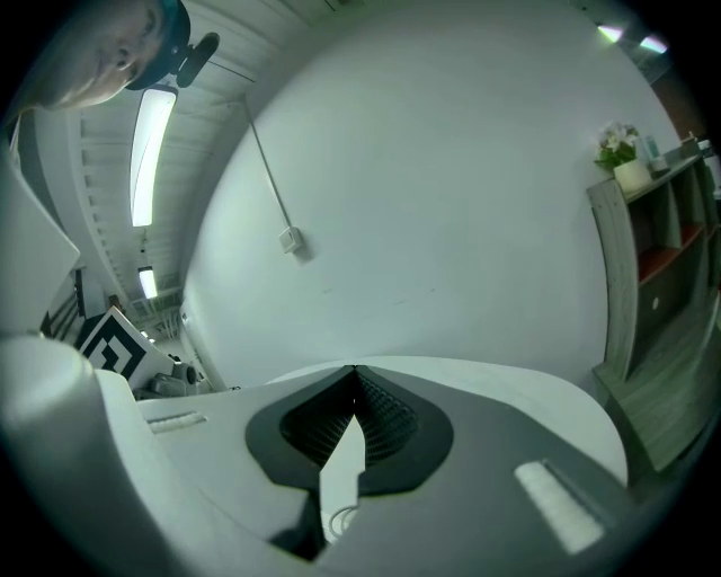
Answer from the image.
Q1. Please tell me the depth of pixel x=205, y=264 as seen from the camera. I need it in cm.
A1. 127.7 cm

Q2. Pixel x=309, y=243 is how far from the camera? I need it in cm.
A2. 64.9 cm

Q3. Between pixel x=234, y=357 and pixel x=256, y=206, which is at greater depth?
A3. pixel x=234, y=357

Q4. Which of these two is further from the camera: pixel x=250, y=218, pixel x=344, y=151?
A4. pixel x=250, y=218

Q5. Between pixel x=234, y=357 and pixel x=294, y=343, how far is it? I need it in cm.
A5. 116.7 cm

